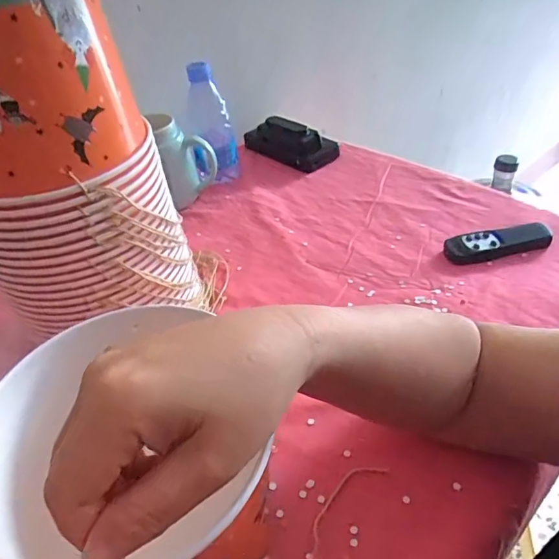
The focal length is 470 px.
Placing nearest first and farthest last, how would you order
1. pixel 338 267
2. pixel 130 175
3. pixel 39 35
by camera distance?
1. pixel 39 35
2. pixel 130 175
3. pixel 338 267

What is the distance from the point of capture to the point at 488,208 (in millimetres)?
601

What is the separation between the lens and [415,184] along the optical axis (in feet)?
2.159

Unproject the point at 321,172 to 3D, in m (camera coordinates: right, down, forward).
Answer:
(0.062, -0.157, 0.698)

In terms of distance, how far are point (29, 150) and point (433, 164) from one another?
199.3 centimetres

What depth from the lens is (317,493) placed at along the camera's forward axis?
0.345m

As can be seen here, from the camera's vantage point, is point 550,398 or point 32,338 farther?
point 32,338

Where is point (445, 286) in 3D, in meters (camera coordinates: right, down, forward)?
(0.170, 0.007, 0.487)

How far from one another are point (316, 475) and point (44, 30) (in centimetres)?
34.2

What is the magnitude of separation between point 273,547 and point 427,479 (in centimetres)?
11.9

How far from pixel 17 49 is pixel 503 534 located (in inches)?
16.86

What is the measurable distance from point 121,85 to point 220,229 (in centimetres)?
27.0

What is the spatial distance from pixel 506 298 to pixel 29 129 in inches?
16.93

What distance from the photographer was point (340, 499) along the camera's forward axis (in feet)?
1.113

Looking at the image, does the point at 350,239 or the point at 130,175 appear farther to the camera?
the point at 350,239

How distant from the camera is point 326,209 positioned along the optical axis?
2.073ft

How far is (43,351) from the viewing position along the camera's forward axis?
289mm

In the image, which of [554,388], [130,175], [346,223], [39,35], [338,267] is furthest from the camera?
[346,223]

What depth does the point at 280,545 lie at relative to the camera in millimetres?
319

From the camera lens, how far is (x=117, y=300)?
37.8 cm

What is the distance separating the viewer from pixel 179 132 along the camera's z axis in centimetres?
62.0

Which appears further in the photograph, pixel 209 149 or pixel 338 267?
pixel 209 149

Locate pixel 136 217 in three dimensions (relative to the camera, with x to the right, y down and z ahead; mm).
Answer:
(-107, -47, 357)
